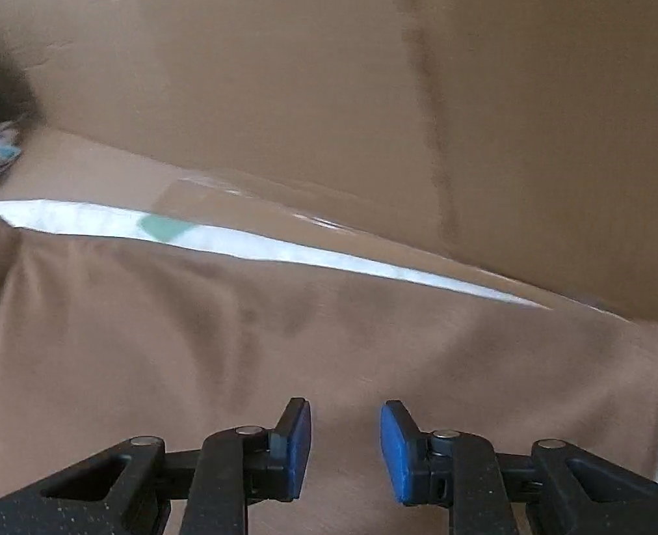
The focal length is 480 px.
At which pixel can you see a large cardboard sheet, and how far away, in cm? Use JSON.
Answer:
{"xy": [554, 82], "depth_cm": 14.7}

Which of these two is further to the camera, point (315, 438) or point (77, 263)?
point (77, 263)

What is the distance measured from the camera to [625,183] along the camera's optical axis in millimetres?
160

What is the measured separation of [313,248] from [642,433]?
195 millimetres

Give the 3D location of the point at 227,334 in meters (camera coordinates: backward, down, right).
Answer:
(-0.239, 0.033, -0.051)

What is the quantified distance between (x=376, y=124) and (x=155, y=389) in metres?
0.171

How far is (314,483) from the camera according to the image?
0.600ft

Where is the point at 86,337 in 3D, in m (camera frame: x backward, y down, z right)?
(-0.254, 0.040, -0.143)

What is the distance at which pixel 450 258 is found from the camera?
270 mm

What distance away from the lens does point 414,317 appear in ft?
0.731

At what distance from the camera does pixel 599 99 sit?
5.49 inches

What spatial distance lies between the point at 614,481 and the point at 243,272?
220mm

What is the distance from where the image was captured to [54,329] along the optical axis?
0.262 m

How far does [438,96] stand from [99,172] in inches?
13.85

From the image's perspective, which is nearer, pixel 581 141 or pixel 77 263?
pixel 581 141

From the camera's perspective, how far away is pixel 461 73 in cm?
17.1

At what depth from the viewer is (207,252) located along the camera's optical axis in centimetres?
27.7

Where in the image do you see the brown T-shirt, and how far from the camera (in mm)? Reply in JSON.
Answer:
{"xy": [242, 336], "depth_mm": 236}

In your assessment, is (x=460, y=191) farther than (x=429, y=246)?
No
